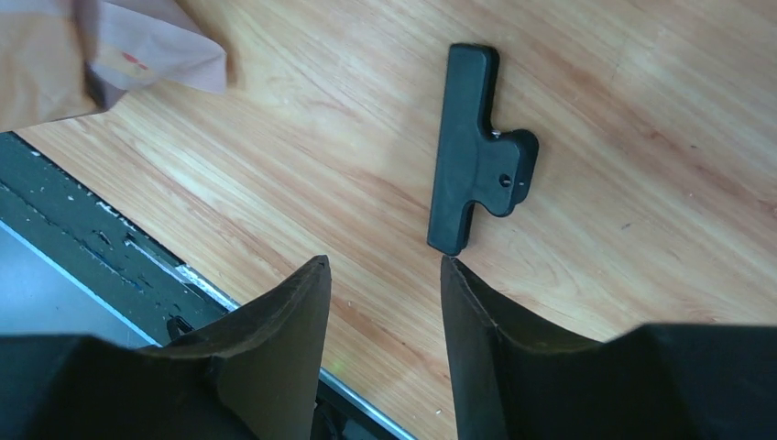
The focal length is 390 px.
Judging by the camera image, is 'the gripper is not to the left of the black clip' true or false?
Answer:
false
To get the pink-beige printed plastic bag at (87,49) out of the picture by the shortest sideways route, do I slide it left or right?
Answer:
left
